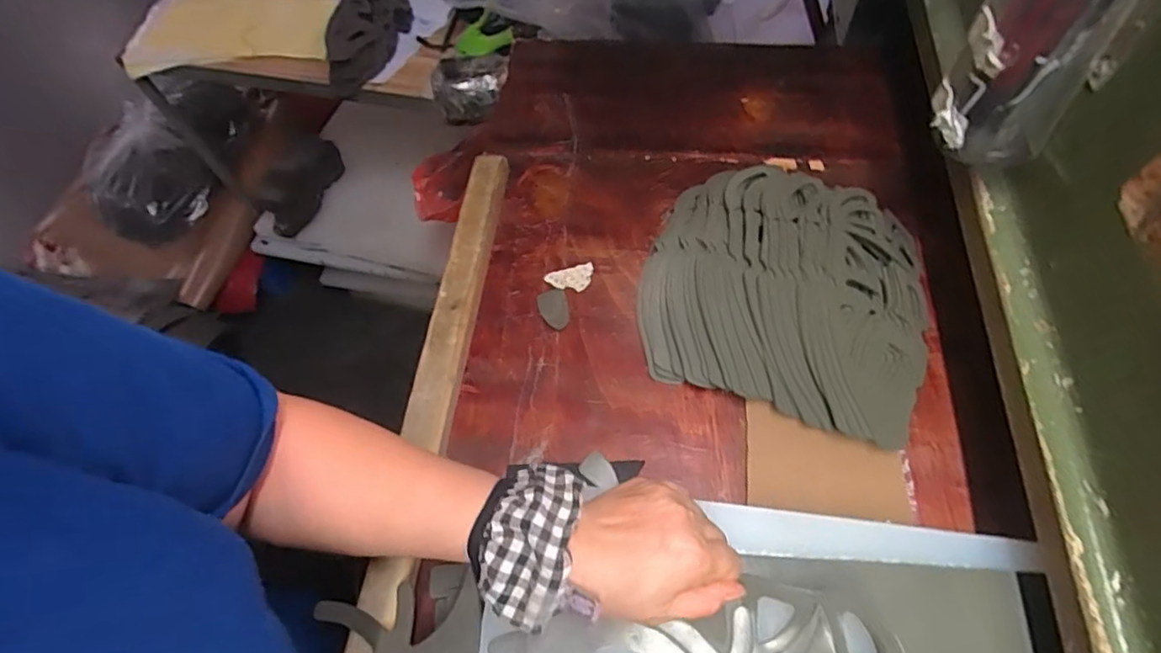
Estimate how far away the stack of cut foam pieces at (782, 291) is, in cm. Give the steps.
Opposite edges: (641, 270), (927, 357)
Real size ≈ 25.2 cm
Size in the image = √((927 - 641)² + (357 - 270)²) = 299 px
Focal length ≈ 580 px
Depth = focal length · real size / size in the image = 580 · 25.2 / 299 = 48.9 cm
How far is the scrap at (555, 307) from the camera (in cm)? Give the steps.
Opposite edges: (555, 288), (555, 330)
Real size ≈ 3.8 cm
Size in the image = 330 - 288 = 42 px
Depth = focal length · real size / size in the image = 580 · 3.8 / 42 = 52.5 cm
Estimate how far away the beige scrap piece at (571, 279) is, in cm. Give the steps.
Opposite edges: (544, 281), (594, 267)
Real size ≈ 4.8 cm
Size in the image = √((594 - 544)² + (281 - 267)²) = 52 px
Depth = focal length · real size / size in the image = 580 · 4.8 / 52 = 53.5 cm
